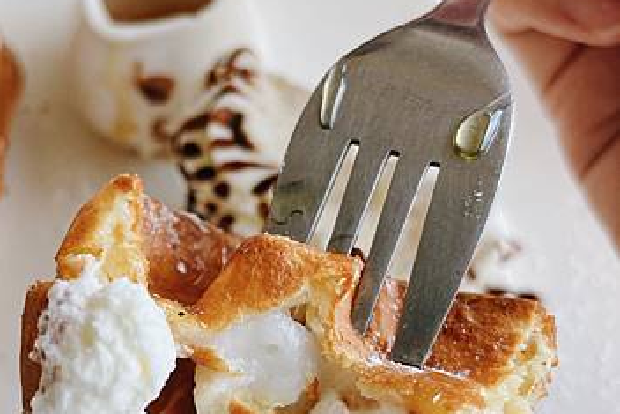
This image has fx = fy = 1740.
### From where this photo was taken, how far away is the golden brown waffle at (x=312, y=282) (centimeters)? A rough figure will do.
19

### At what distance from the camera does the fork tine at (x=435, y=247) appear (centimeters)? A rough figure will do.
21

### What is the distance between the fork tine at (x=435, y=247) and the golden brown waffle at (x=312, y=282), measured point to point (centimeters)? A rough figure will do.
2

